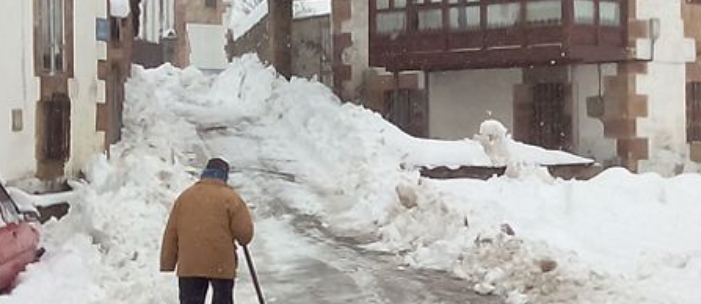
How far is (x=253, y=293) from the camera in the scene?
11.5 meters

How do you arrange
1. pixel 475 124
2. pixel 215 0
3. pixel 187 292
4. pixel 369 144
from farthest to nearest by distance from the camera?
pixel 215 0 → pixel 475 124 → pixel 369 144 → pixel 187 292

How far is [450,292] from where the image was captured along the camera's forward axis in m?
11.5

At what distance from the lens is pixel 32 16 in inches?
669

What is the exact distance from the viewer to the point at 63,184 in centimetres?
1808

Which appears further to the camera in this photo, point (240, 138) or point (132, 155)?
point (240, 138)

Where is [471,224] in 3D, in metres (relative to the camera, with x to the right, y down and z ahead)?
(1.46, 0.88, 14.12)

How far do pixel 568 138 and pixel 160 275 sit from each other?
12.7 meters

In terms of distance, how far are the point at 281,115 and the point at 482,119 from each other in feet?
14.0

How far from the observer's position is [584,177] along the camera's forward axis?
21.7 metres

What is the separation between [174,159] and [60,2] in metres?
3.27

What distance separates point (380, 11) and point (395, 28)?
539 millimetres

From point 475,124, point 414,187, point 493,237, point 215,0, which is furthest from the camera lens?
point 215,0

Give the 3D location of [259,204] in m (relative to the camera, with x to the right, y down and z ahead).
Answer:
(-1.35, 0.78, 17.22)

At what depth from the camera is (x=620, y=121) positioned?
22.3 m

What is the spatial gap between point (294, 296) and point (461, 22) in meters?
11.8

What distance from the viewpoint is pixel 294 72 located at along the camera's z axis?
28358 millimetres

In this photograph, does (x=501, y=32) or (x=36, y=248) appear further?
(x=501, y=32)

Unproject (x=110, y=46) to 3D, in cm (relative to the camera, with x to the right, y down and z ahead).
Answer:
(-418, -185, 2026)

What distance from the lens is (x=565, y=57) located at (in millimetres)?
21190

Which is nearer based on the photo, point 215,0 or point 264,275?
point 264,275

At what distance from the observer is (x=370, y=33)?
23377 mm

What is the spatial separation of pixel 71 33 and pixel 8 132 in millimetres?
2304
